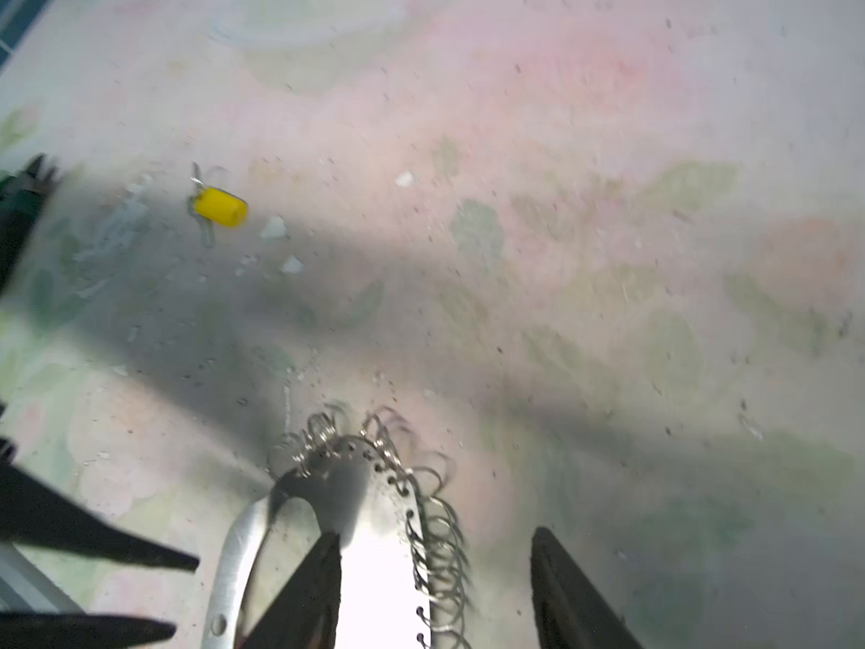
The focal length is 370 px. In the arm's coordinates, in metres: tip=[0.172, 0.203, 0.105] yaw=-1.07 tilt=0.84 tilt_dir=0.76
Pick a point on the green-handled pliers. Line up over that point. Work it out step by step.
Green-handled pliers: at (2, 247)
Where the gripper would land: (478, 513)
Error right in the picture: about -0.397 m
Error up in the picture: about 0.192 m
Picture right, in the arm's axes = (cos(yaw), sin(yaw)) = (cos(-1.07), sin(-1.07)) = (0.480, -0.877)
Picture up, in the arm's axes = (-sin(yaw), cos(yaw)) = (0.877, 0.480)
Move = error right * picture right + error up * picture up = -0.397 * (0.480, -0.877) + 0.192 * (0.877, 0.480) = (-0.022, 0.440) m
Target = tip + move = (0.172, 0.203) + (-0.022, 0.440) = (0.150, 0.643) m
Distance to move = sqrt((-0.022)^2 + 0.440^2) = 0.441 m
Lined up already (within 0.02 m)? 0.441 >= 0.02, so no
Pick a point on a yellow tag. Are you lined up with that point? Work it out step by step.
Yellow tag: at (219, 206)
Where the gripper would land: (478, 513)
Error right in the picture: about -0.181 m
Error up in the picture: about 0.194 m
Picture right, in the arm's axes = (cos(yaw), sin(yaw)) = (cos(-1.07), sin(-1.07)) = (0.480, -0.877)
Picture up, in the arm's axes = (-sin(yaw), cos(yaw)) = (0.877, 0.480)
Move = error right * picture right + error up * picture up = -0.181 * (0.480, -0.877) + 0.194 * (0.877, 0.480) = (0.083, 0.252) m
Target = tip + move = (0.172, 0.203) + (0.083, 0.252) = (0.255, 0.455) m
Distance to move = sqrt(0.083^2 + 0.252^2) = 0.265 m
Lined up (within 0.02 m)? 0.265 >= 0.02, so no
